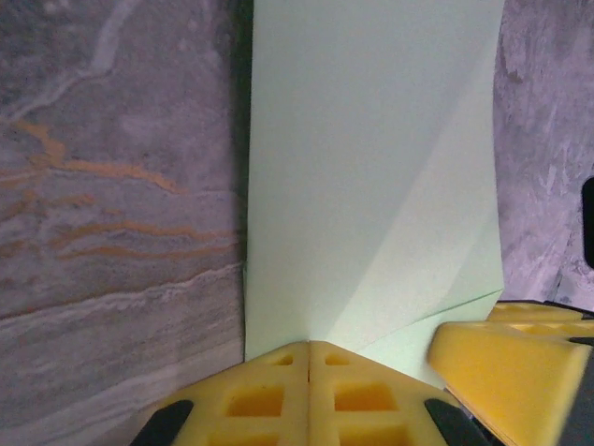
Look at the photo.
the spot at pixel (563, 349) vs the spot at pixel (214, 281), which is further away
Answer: the spot at pixel (563, 349)
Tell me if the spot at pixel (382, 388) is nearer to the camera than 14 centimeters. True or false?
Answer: true
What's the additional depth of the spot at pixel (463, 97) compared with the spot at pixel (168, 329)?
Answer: roughly 4.8 centimeters
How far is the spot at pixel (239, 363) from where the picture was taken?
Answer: roughly 7.8 centimeters
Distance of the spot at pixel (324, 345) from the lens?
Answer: roughly 8.6 centimeters
